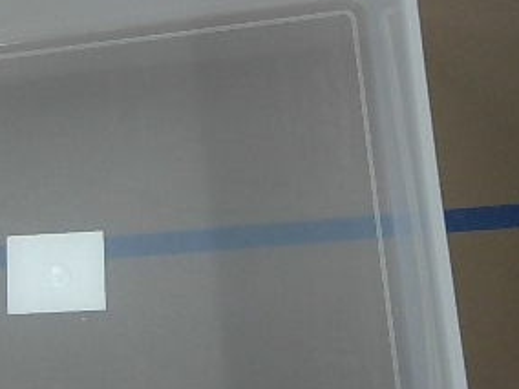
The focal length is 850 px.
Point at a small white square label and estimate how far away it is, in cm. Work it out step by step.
Position in the image: (57, 273)
Edges: (6, 275), (105, 271)
Apparent size = √((105 − 6)² + (275 − 271)²) = 99 px
Actual size ≈ 4.6 cm
Depth = focal length × actual size / apparent size = 850 × 4.6 / 99 = 39.5 cm
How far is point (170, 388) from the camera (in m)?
0.371
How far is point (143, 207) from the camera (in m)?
0.382
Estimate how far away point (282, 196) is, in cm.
37.5
